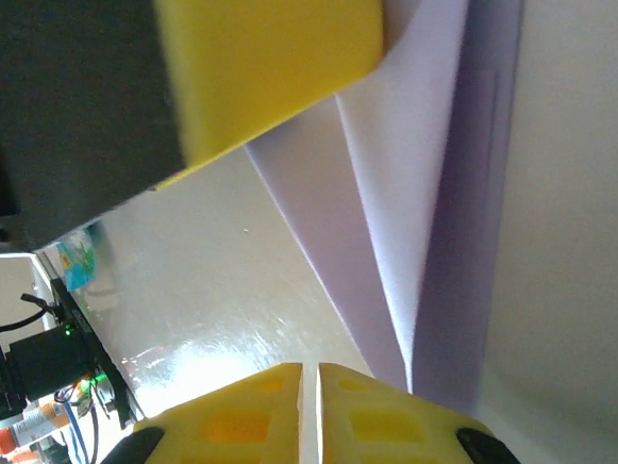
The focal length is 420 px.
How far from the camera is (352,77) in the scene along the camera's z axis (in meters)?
0.075

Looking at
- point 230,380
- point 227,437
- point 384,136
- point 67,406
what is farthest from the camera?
point 67,406

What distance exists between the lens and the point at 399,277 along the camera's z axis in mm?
101

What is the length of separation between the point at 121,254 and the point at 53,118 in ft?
0.745

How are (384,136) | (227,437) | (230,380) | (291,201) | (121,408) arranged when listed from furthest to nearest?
(121,408) > (230,380) > (291,201) > (384,136) > (227,437)

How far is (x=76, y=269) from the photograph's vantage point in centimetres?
31.7

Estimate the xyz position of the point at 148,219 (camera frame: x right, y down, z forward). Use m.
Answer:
(-0.084, -0.006, 0.217)

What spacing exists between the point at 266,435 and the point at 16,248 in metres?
0.057

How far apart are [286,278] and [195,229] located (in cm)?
6.1

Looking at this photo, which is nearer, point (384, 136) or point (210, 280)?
point (384, 136)

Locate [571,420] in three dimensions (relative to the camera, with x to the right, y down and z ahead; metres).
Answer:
(0.049, 0.036, 0.078)

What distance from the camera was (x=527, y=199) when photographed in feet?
0.244

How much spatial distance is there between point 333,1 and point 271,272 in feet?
0.303

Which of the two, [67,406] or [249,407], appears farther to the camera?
[67,406]

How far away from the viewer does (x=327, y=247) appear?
118 mm

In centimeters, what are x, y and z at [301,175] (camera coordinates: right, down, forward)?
(-0.2, -1.6, 11.8)

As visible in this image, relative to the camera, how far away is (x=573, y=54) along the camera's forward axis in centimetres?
6.4

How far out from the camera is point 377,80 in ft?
0.298

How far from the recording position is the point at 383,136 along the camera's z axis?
0.307ft

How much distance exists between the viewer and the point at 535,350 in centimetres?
8.0

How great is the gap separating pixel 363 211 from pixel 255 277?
0.061m

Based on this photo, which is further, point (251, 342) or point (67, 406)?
point (67, 406)

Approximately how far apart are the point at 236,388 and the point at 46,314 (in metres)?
0.497
